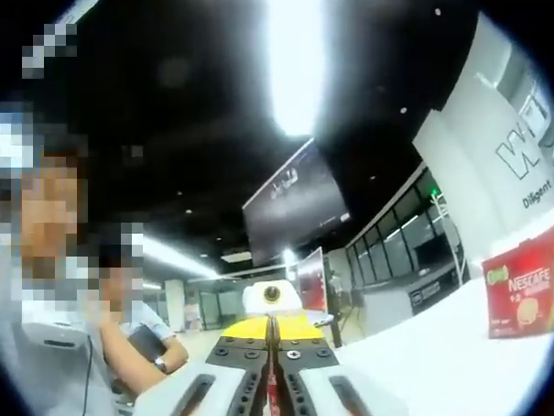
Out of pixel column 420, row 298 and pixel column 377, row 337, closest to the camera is pixel column 377, row 337.
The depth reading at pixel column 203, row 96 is 1.47 metres.
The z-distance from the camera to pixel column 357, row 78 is 1.46 metres.
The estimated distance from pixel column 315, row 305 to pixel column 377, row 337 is 0.26 metres.
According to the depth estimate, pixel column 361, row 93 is 1.61 metres from the camera.
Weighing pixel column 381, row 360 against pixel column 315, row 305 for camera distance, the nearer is pixel column 381, row 360.
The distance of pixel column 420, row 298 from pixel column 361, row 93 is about 2.24 metres.
